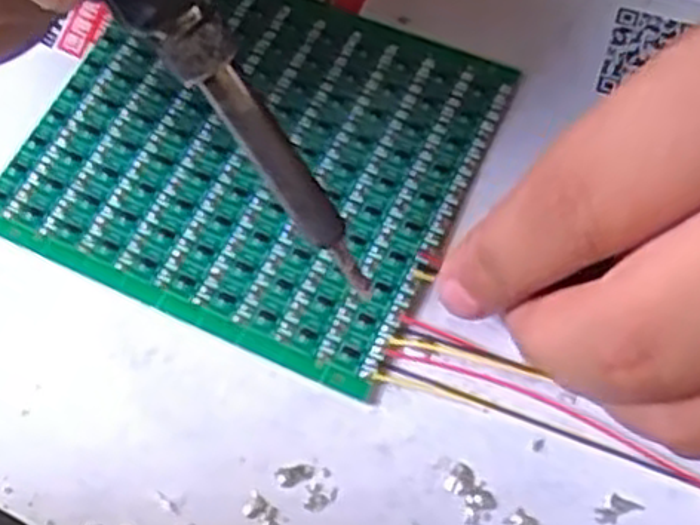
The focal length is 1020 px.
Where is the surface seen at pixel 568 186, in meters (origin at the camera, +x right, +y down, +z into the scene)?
(0.036, -0.013, 0.174)

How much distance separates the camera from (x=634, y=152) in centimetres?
16.7

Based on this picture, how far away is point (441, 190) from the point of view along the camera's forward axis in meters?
0.24

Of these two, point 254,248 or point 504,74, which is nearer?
point 254,248

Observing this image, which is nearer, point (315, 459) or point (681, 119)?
point (681, 119)

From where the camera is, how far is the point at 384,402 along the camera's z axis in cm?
21.6

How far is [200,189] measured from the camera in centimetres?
23.7

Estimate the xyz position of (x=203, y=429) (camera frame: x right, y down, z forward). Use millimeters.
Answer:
(-31, 35, 212)

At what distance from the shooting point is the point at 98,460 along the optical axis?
20.9cm

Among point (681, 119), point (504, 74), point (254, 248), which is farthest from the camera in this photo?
point (504, 74)

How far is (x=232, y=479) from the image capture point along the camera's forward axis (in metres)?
0.21

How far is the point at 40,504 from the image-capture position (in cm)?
20.5

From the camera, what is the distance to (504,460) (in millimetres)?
210

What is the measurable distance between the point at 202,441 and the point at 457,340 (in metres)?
0.06

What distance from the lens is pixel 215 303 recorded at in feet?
0.73

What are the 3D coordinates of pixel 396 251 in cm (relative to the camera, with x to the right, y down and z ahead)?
(1.0, -0.2, 23.0)

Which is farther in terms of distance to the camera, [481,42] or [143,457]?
[481,42]

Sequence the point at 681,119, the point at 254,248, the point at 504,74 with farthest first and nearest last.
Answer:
the point at 504,74 > the point at 254,248 > the point at 681,119

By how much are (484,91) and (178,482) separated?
0.12 meters

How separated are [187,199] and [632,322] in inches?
4.30

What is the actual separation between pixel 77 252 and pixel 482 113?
0.10m

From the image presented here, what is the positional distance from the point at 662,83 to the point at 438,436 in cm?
8.5

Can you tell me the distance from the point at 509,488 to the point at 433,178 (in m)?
0.07
